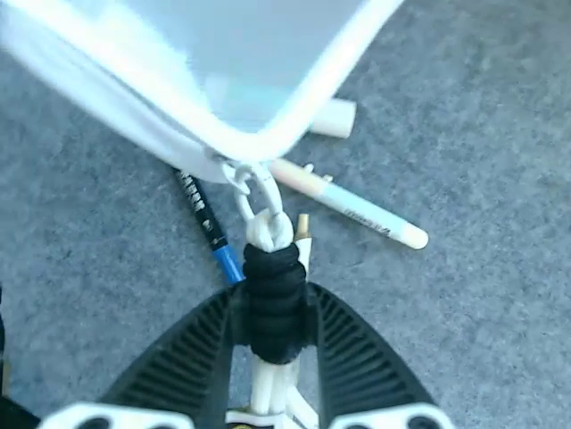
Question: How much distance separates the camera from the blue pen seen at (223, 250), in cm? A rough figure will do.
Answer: 22

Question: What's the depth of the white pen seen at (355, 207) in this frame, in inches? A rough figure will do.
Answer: 9

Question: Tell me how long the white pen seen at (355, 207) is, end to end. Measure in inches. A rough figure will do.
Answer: 4

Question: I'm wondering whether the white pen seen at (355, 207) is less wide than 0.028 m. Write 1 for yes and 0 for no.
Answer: 1

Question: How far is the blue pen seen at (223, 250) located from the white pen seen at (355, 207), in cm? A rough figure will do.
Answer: 8

